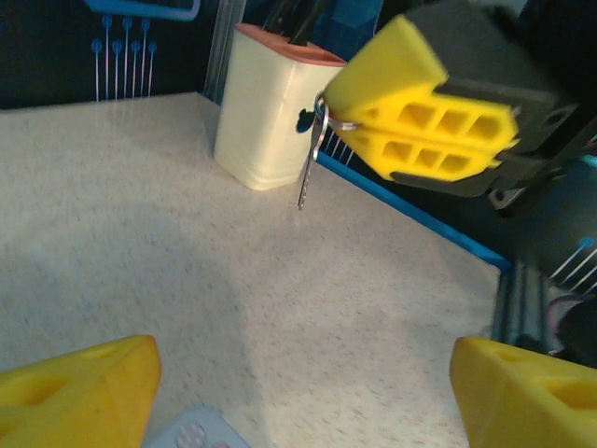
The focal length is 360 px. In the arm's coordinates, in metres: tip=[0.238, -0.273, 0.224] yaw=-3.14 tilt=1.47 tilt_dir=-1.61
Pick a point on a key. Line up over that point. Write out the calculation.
Key: at (320, 126)
Going straight down, the gripper lands: below the picture
Gap right in the picture: about -0.007 m
Gap up in the picture: about 0.071 m
Picture right, in the arm's axes = (cos(yaw), sin(yaw)) = (cos(-3.14), sin(-3.14)) = (-1.000, -0.002)
Picture up, in the arm's axes = (-sin(yaw), cos(yaw)) = (0.002, -1.000)
Move = gap right * picture right + gap up * picture up = -0.007 * (-1.000, -0.002) + 0.071 * (0.002, -1.000) = (0.007, -0.071) m
Target = tip + move = (0.238, -0.273) + (0.007, -0.071) = (0.245, -0.344) m
Length of the move = sqrt(0.007^2 + (-0.071)^2) = 0.071 m
Already lined up (within 0.02 m)? 0.071 >= 0.02, so no
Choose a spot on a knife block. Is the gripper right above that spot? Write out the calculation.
Knife block: at (276, 77)
Going straight down, the gripper lands: below the picture
Gap right in the picture: about -0.029 m
Gap up in the picture: about 0.424 m
Picture right, in the arm's axes = (cos(yaw), sin(yaw)) = (cos(-3.14), sin(-3.14)) = (-1.000, -0.002)
Picture up, in the arm's axes = (-sin(yaw), cos(yaw)) = (0.002, -1.000)
Move = gap right * picture right + gap up * picture up = -0.029 * (-1.000, -0.002) + 0.424 * (0.002, -1.000) = (0.030, -0.424) m
Target = tip + move = (0.238, -0.273) + (0.030, -0.424) = (0.268, -0.697) m
Length of the move = sqrt(0.030^2 + (-0.424)^2) = 0.425 m
Lined up (within 0.02 m)? 0.425 >= 0.02, so no
